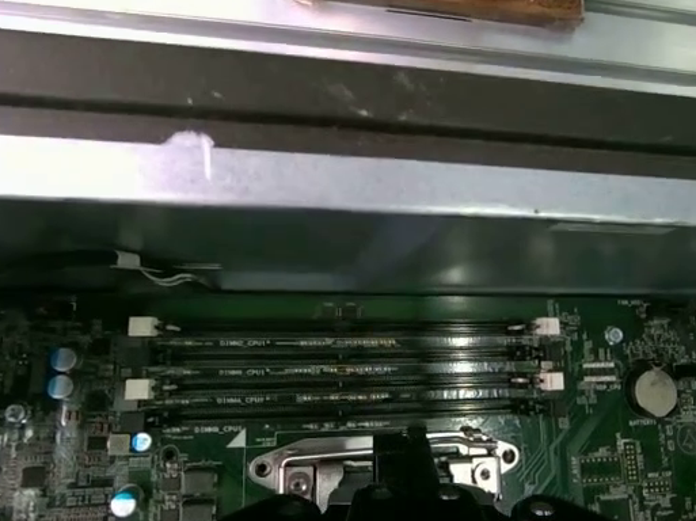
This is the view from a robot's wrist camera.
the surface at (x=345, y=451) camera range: 19.8 cm.
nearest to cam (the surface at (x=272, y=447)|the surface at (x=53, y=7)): The surface at (x=272, y=447).
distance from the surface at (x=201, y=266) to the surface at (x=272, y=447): 7.3 cm.
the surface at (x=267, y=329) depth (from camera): 20.3 cm.
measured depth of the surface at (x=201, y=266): 17.1 cm.
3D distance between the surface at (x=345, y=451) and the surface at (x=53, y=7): 22.3 cm.
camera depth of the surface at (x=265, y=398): 19.9 cm.
